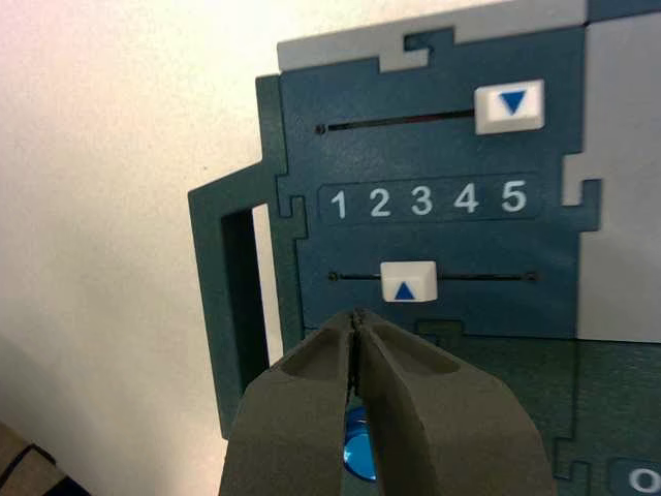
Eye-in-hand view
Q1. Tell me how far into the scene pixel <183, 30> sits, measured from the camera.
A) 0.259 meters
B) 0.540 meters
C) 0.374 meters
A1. A) 0.259 meters

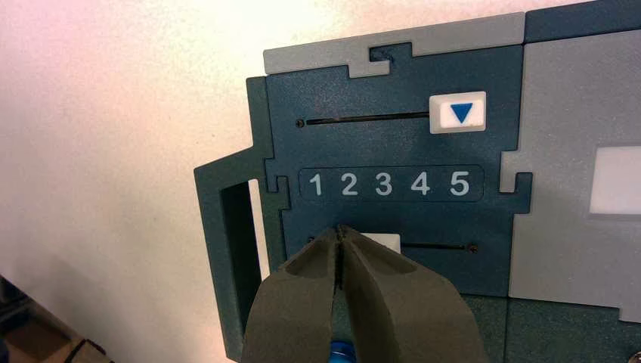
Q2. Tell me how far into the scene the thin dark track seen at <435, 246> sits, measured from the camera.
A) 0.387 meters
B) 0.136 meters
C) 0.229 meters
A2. B) 0.136 meters

